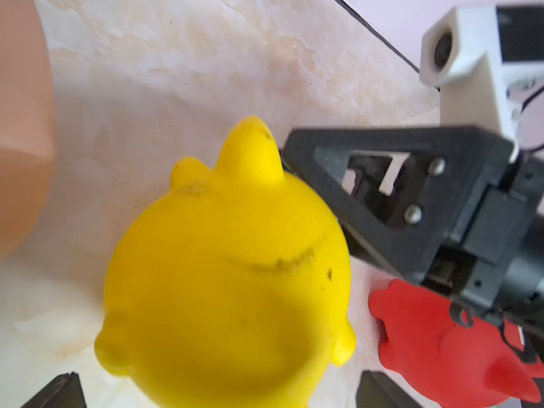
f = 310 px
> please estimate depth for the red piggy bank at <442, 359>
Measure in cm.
28 centimeters
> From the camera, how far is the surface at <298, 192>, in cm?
12 centimeters
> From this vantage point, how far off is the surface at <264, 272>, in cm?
9 centimeters
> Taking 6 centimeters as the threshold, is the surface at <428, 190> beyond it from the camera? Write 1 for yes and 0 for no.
1
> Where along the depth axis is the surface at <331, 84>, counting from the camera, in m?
0.37 meters
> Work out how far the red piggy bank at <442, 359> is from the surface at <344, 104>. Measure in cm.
26 centimeters
